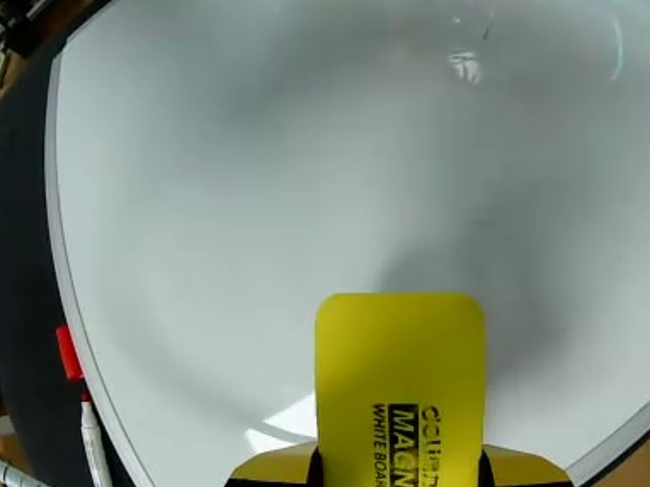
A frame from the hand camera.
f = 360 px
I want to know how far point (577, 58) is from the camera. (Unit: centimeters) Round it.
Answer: About 18 cm.
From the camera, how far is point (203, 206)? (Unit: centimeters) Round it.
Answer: About 20 cm.
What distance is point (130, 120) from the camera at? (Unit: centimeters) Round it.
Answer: About 23 cm.
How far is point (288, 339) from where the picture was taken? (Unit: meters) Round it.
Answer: About 0.18 m.
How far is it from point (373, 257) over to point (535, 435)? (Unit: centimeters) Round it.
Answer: About 13 cm.
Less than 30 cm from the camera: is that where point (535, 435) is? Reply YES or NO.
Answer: YES.
